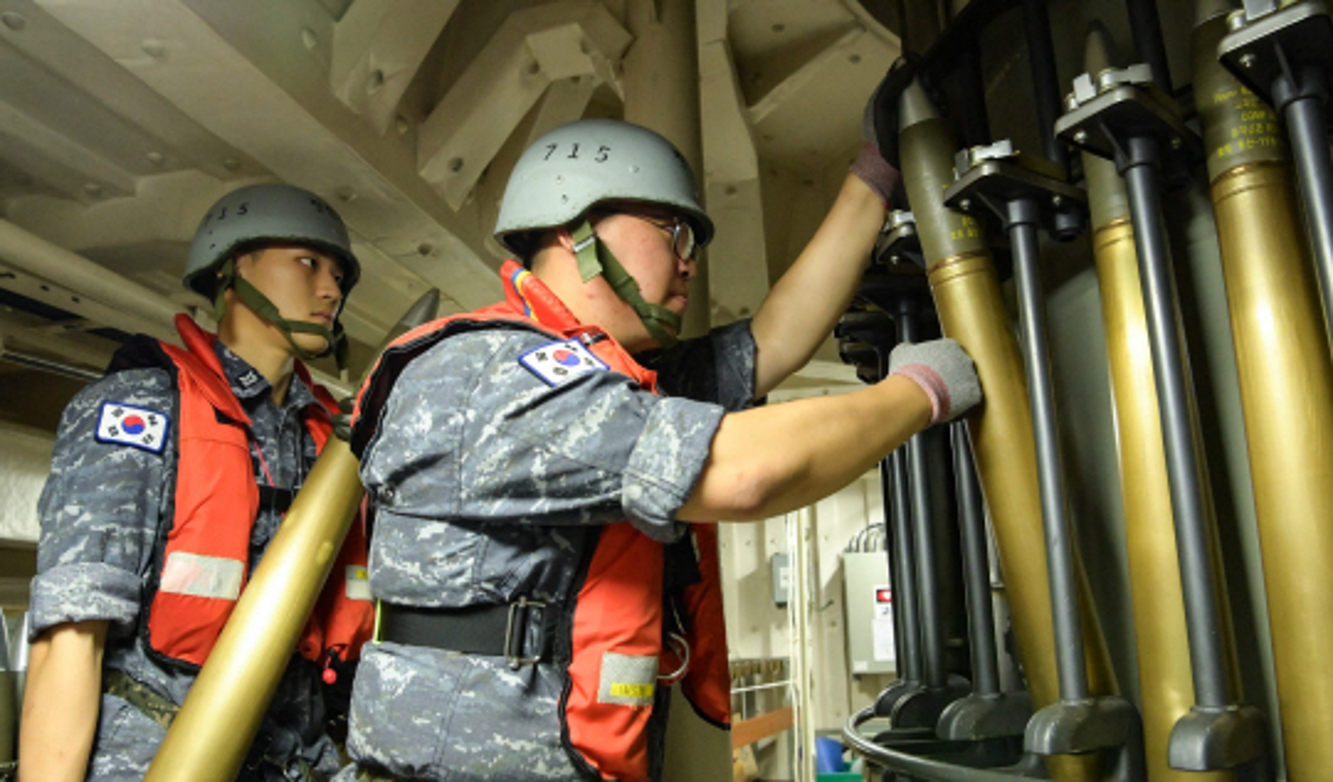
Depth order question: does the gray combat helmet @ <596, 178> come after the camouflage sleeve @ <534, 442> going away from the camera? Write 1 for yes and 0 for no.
1
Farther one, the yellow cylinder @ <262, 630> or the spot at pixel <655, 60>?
The spot at pixel <655, 60>.
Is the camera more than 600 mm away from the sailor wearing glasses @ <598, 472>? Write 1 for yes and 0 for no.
1
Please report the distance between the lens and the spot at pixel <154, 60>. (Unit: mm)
1986 mm.
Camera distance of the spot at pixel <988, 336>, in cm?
153.8 cm.
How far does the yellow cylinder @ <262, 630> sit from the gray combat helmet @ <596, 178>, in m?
0.839 m.
